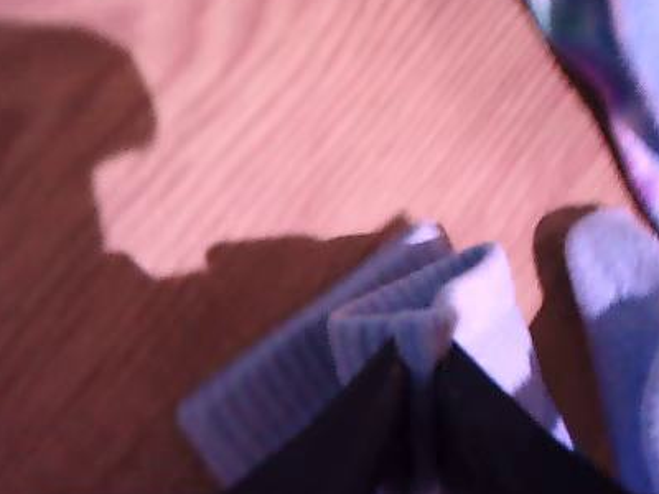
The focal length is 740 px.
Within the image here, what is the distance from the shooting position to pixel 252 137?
180mm

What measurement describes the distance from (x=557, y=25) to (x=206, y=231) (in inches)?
4.61

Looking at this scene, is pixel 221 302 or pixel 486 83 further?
pixel 486 83

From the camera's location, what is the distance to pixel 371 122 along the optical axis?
19.0 centimetres

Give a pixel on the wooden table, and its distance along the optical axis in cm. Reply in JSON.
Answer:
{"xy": [185, 41], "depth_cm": 17.9}

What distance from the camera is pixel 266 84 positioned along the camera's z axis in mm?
183

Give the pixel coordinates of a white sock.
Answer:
(351, 361)

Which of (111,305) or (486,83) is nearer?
(111,305)

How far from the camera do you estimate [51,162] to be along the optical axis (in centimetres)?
16.5

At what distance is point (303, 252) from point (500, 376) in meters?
0.053

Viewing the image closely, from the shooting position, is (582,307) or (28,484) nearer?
(28,484)

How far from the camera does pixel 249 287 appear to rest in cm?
17.3

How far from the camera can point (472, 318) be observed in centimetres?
15.4

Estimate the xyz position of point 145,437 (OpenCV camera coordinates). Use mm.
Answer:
(-38, 39, 162)

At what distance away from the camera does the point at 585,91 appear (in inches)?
8.38

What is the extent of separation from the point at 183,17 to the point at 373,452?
12.5cm

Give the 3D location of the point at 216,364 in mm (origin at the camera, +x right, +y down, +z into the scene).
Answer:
(-24, 26, 168)

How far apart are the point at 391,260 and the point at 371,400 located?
0.243 ft

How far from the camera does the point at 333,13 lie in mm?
192
